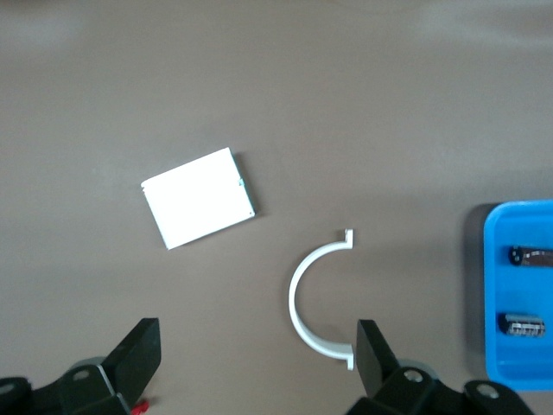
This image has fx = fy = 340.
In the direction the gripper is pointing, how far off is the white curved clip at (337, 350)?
For the fingertips to be even with the white curved clip at (337, 350), the arm must advance 30.1 cm.

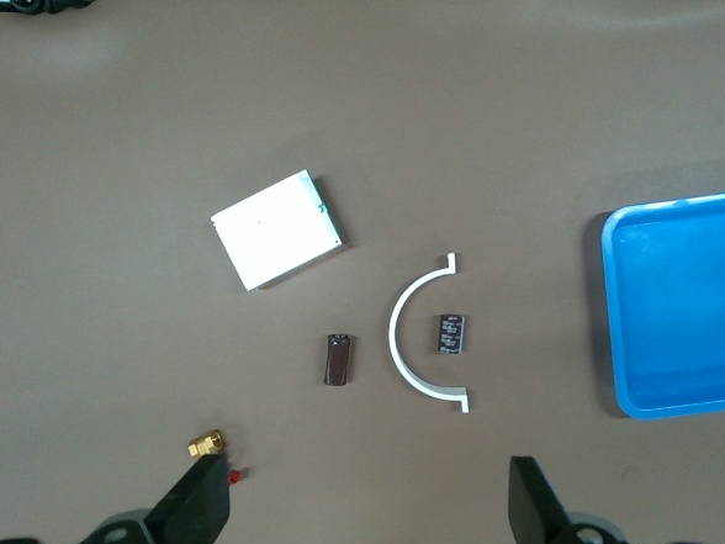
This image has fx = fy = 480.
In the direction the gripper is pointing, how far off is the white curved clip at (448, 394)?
For the fingertips to be even with the white curved clip at (448, 394), the arm must advance 43.1 cm.

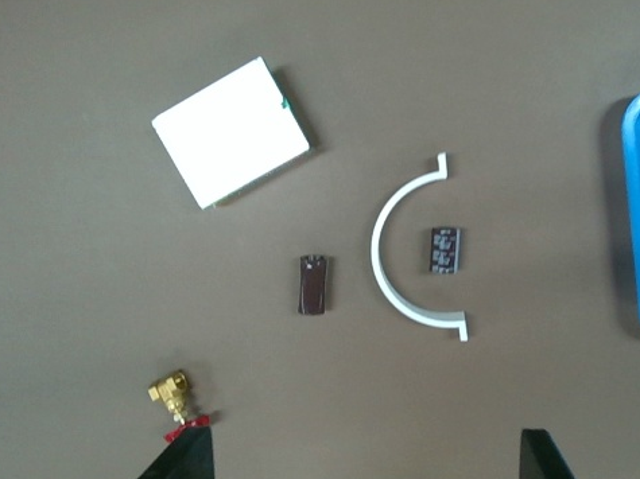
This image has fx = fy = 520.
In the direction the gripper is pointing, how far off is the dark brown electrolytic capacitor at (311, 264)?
For the fingertips to be even with the dark brown electrolytic capacitor at (311, 264), the arm must advance 39.3 cm.

